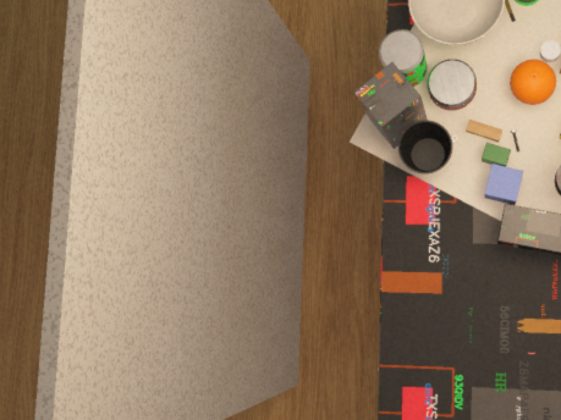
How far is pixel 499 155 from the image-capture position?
1.369 meters

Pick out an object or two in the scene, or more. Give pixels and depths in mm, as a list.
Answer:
- can (405, 54): 1347 mm
- box (391, 103): 1262 mm
- cube (504, 184): 1343 mm

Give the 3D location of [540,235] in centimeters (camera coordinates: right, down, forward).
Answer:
(41.5, 4.0, 130.4)

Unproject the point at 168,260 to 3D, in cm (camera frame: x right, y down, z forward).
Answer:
(-15.7, 7.1, 119.9)

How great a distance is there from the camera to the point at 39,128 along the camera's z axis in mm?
2298

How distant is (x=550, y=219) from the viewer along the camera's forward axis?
130.3 centimetres

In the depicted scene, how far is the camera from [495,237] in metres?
1.391

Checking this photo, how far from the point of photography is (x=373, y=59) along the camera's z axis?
6.912 feet

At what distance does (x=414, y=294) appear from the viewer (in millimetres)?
1412

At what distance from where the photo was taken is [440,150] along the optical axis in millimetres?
1422

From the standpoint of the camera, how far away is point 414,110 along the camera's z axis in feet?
4.283

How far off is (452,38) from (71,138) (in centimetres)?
75.9
